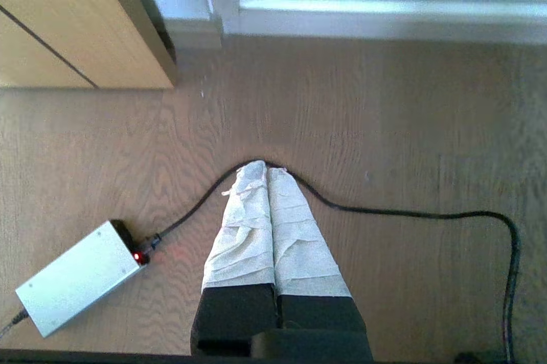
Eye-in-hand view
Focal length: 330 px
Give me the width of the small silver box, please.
98 mm.
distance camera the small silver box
554 mm.
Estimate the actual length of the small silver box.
204 mm.
